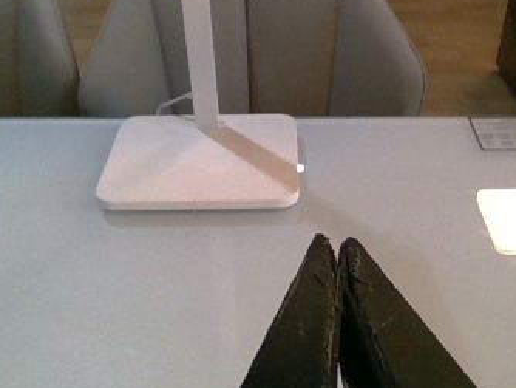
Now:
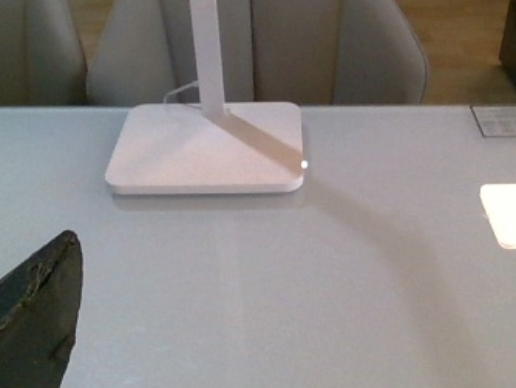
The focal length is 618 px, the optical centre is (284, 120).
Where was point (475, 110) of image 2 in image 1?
[473, 122]
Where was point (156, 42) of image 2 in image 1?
[150, 52]
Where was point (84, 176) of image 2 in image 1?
[75, 191]
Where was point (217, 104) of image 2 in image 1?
[211, 116]
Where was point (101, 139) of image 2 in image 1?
[93, 153]
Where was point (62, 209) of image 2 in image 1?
[53, 226]
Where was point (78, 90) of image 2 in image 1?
[70, 100]
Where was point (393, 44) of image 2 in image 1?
[390, 54]
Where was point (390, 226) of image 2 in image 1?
[387, 243]
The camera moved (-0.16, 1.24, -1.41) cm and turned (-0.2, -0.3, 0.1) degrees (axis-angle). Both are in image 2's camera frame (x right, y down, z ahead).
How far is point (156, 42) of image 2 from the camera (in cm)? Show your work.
Same point in image 1: (150, 52)
Lens distortion: small
Corrected for the turn = (150, 52) rotated by (0.2, 0.3, -0.1) degrees = (153, 50)
Shift in y = 50 - 42 = 8 px, too small to triangulate
Depth by eye ≈ 89.5 cm
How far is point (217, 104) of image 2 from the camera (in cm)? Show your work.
Same point in image 1: (211, 116)
Lens distortion: small
Corrected for the turn = (211, 116) rotated by (0.2, 0.3, -0.1) degrees = (214, 114)
Shift in y = 114 - 104 = 10 px
Pixels from centre = 114 - 120 = -6 px
Depth = (focal length × move down - pixels from centre × move ahead) / shift = (618 × 1.24 - (-6) × (-1.41)) / 10 = (766.32 - 8.46) / 10 = 757.86 / 10 = 75.8 cm
